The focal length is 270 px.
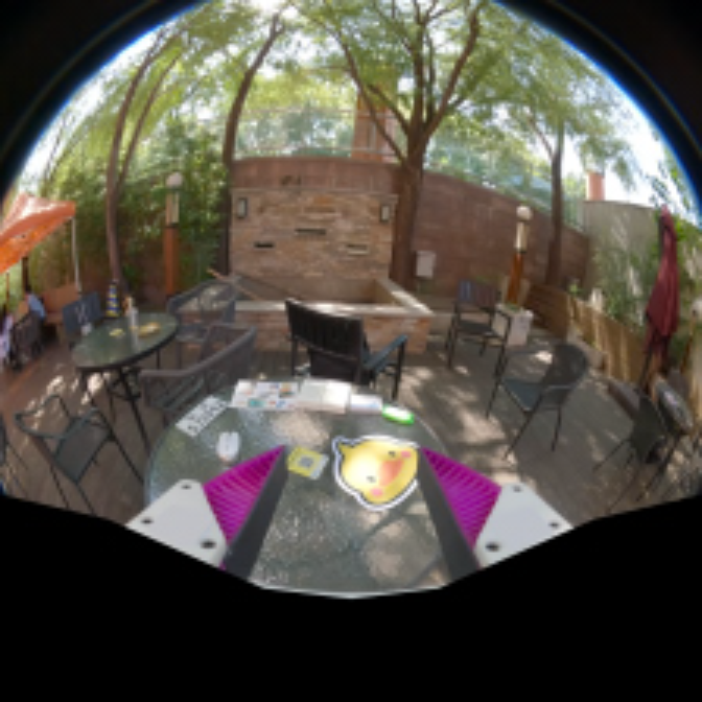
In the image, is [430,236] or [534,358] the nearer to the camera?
[534,358]

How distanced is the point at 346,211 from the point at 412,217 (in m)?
1.041

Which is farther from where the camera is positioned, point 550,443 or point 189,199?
point 189,199

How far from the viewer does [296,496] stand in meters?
0.524

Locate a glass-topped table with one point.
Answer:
(346,540)

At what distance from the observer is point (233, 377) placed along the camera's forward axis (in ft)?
3.690

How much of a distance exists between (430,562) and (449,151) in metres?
5.310

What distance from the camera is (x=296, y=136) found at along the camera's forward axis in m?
3.283

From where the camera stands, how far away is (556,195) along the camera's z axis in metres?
3.774

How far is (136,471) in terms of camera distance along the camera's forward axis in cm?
111.5

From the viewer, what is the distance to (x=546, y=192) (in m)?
3.985

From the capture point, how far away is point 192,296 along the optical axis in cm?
213.0

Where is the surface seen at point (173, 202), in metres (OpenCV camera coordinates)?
(-2.244, -1.871, 2.514)

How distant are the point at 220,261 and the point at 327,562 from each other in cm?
425.3

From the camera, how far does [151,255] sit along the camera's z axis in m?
3.543

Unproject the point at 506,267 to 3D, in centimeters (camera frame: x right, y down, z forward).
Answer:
(315.0, -167.5, 476.8)

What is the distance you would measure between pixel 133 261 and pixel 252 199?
2.472m

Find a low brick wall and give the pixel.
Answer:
(368, 327)

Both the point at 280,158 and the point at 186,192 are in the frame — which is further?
the point at 280,158
